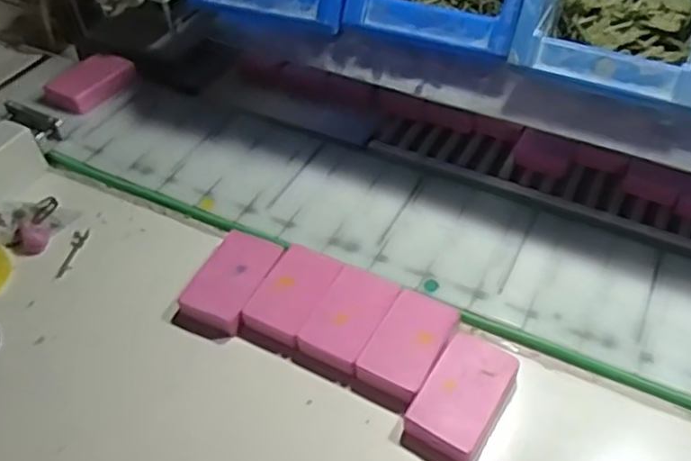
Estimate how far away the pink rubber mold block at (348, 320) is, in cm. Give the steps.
Opposite edges: (370, 273), (319, 364)
Real size ≈ 6.8 cm
Apparent size = √((370 − 319)² + (364 − 273)²) = 104 px
Focal length ≈ 670 px
Distance = focal length × real size ÷ apparent size = 670 × 6.8 ÷ 104 = 43.8 cm
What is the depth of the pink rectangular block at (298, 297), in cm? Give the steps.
Opposite edges: (315, 251), (264, 336)
Real size ≈ 6.8 cm
Apparent size = √((315 − 264)² + (336 − 251)²) = 99 px
Distance = focal length × real size ÷ apparent size = 670 × 6.8 ÷ 99 = 46.0 cm
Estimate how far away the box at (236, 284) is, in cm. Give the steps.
Opposite edges: (252, 235), (197, 331)
Real size ≈ 7.7 cm
Apparent size = √((252 − 197)² + (331 − 235)²) = 111 px
Distance = focal length × real size ÷ apparent size = 670 × 7.7 ÷ 111 = 46.5 cm
